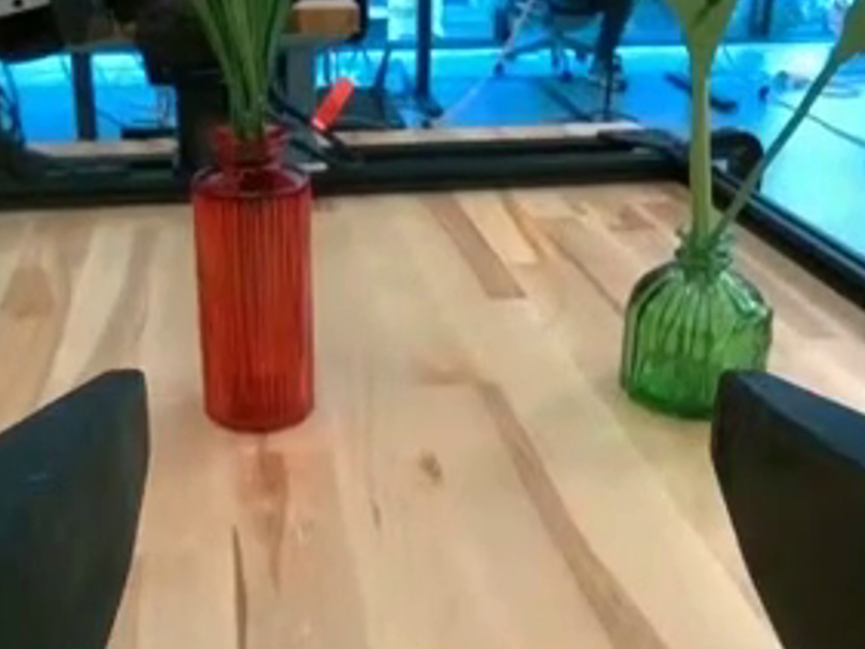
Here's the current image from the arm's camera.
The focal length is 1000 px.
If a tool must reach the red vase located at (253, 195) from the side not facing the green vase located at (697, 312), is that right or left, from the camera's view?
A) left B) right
A
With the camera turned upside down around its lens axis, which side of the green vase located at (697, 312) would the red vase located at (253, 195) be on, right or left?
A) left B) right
B
